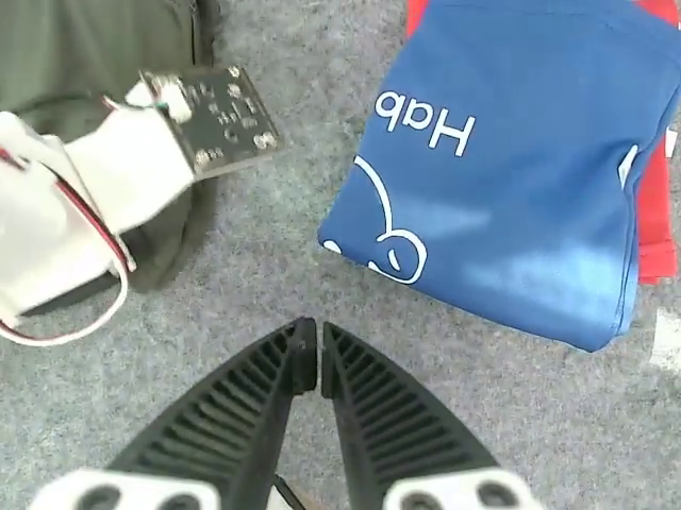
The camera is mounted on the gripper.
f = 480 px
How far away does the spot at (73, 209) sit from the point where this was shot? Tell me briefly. From the lens, the spot at (73, 209) is about 16.7 cm away.
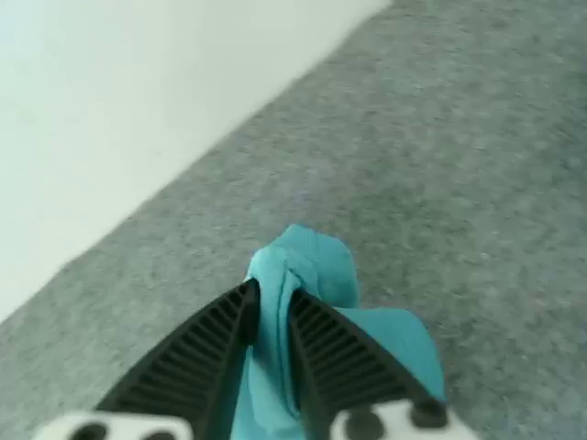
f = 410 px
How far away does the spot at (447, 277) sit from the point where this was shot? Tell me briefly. From the lens, the spot at (447, 277) is about 33.5 cm away.
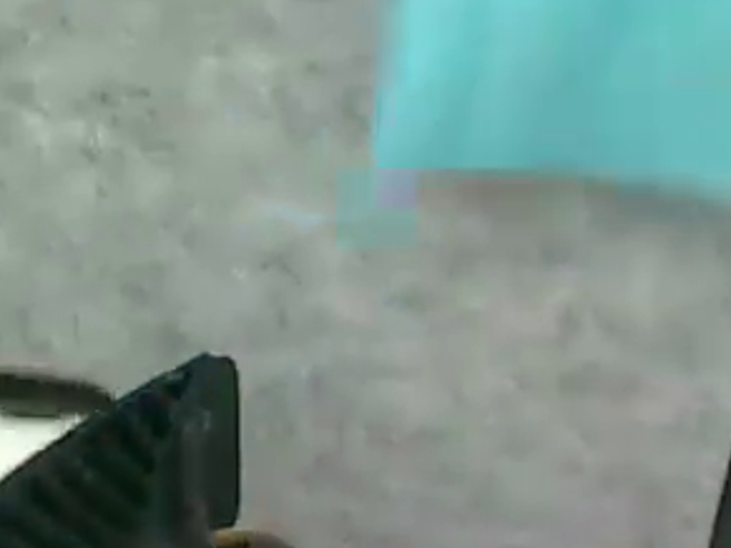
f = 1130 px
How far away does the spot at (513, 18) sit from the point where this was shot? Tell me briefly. From the lens, the spot at (513, 18) is about 13.2 cm away.
